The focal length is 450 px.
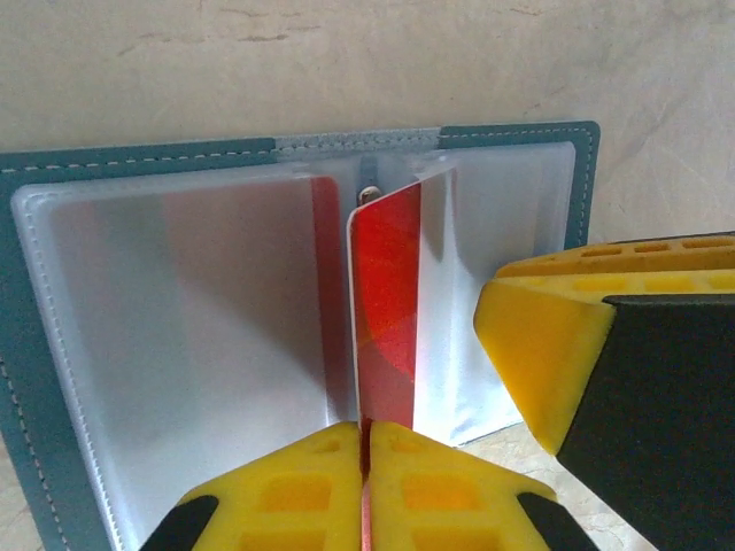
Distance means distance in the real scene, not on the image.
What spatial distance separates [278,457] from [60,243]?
2.24 inches

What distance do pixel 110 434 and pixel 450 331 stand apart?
91 millimetres

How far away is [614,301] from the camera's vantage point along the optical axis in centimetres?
8.2

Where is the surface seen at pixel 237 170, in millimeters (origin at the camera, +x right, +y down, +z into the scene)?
(-26, -23, 95)

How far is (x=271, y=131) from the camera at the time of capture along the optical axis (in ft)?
0.316

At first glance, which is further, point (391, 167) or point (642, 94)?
point (642, 94)

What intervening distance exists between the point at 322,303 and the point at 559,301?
54 mm

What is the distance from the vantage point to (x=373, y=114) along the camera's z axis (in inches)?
4.19

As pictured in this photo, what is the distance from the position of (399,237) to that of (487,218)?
0.115ft

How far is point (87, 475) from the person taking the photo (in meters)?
0.098

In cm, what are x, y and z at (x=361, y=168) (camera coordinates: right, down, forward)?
(0.0, -2.6, 10.8)

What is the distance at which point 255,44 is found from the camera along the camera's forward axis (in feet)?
0.296

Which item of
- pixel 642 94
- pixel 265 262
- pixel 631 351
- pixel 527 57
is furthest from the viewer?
pixel 642 94

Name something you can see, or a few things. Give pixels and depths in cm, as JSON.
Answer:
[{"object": "red card", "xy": [385, 311], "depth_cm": 10.7}]

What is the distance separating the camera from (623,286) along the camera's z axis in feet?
0.303

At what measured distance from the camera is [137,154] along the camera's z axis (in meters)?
0.086

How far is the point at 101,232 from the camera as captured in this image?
8.7cm
